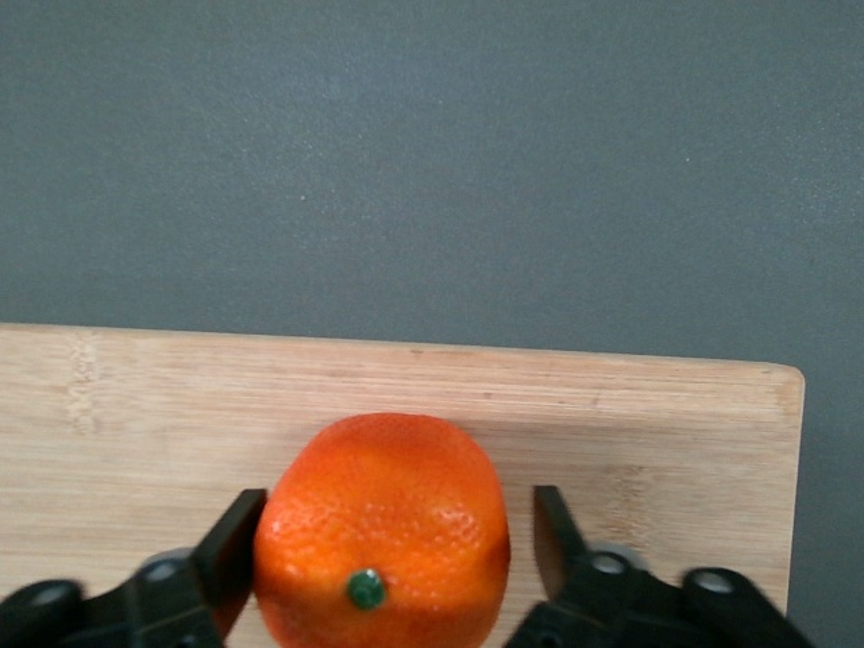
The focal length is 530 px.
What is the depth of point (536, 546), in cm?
14.9
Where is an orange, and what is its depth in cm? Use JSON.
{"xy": [382, 540], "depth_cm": 11.6}
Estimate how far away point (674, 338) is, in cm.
18.6
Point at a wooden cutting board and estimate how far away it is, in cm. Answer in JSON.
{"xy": [137, 432], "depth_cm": 17.7}
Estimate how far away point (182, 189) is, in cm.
18.6
